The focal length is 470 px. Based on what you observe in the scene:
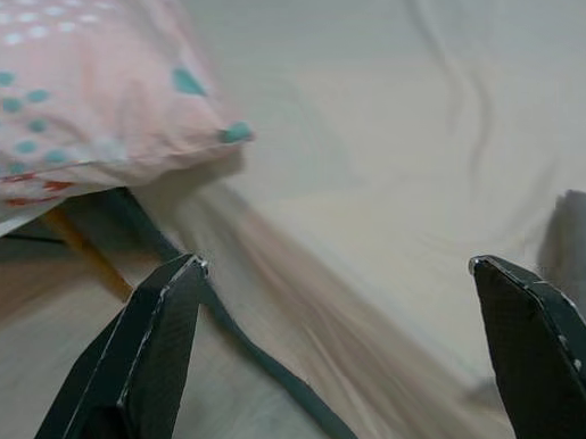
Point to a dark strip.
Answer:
(291, 384)

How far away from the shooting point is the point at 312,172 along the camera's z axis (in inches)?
22.20

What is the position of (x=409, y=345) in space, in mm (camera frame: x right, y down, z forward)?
(113, 122, 454)

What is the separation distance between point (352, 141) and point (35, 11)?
0.363 m

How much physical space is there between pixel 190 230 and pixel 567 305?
57.8 centimetres

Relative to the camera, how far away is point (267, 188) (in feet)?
1.797

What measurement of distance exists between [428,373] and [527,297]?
15.48 inches

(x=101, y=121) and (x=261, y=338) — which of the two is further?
(x=261, y=338)

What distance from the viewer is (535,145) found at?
24.30 inches

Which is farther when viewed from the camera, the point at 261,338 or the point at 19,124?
the point at 261,338

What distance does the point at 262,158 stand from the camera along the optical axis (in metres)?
0.571

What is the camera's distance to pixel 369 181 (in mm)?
561

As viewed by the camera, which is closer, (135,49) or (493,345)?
(493,345)

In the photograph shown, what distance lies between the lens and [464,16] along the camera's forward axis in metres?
0.806

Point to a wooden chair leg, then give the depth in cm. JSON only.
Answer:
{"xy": [91, 258], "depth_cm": 81.4}

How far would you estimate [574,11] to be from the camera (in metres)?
0.839

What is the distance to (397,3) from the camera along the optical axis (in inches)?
32.00

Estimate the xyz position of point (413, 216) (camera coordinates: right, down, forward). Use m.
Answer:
(0.139, -0.003, 0.535)

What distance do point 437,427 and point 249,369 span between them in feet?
1.543
